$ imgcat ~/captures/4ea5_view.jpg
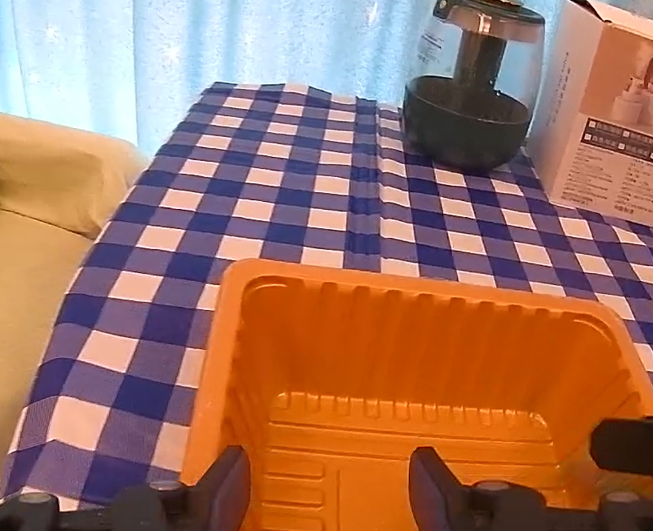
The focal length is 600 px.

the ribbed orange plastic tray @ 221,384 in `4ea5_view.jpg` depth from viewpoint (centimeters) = 22.8
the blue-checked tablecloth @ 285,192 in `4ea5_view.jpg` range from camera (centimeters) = 47.9
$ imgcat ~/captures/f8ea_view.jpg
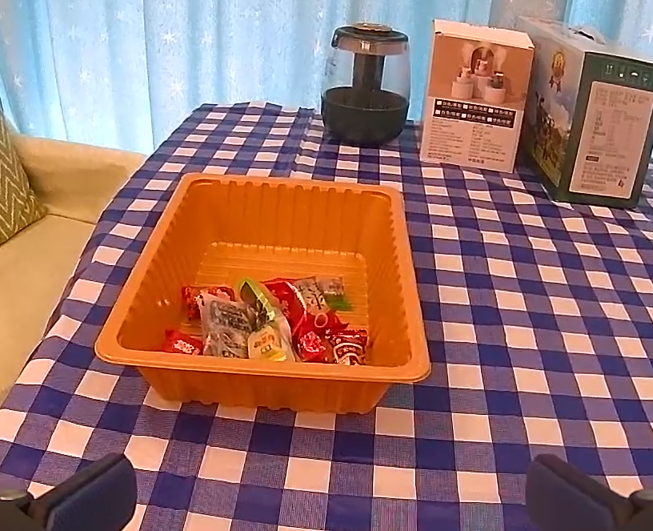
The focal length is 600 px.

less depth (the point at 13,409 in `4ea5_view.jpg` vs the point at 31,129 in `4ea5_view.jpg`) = point at 13,409 in `4ea5_view.jpg`
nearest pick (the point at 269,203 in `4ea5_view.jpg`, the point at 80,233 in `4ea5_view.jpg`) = point at 269,203 in `4ea5_view.jpg`
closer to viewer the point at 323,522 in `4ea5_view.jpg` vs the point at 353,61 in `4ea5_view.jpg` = point at 323,522 in `4ea5_view.jpg`
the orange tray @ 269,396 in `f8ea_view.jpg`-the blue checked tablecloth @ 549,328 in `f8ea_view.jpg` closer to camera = orange tray
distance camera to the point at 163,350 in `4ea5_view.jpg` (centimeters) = 32.1
